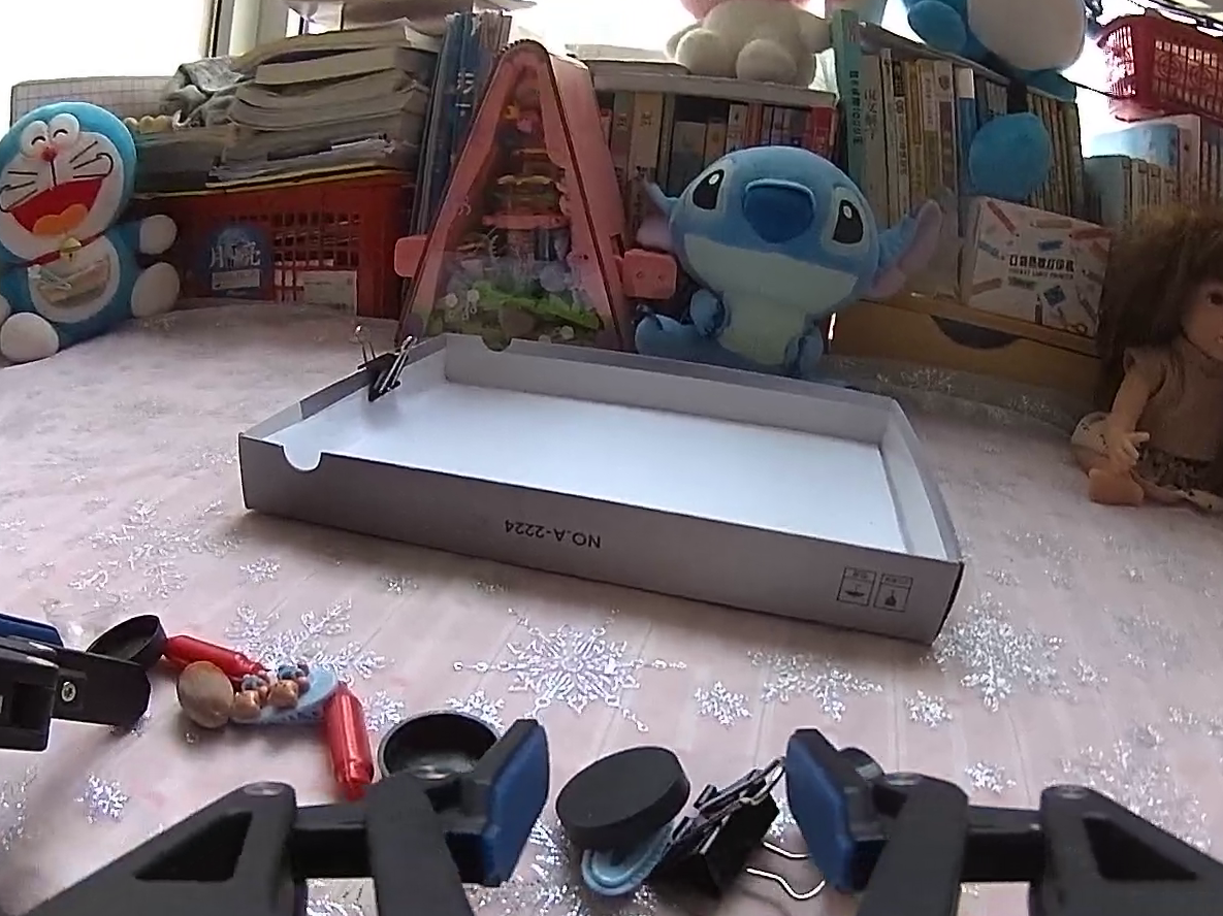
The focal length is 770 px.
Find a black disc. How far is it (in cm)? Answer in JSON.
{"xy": [621, 798], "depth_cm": 17.8}
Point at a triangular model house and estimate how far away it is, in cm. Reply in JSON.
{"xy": [529, 254], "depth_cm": 53.2}
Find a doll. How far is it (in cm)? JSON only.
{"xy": [1200, 304], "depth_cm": 43.3}
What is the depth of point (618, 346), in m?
0.534
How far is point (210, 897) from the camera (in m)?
0.058
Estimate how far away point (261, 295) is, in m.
0.651
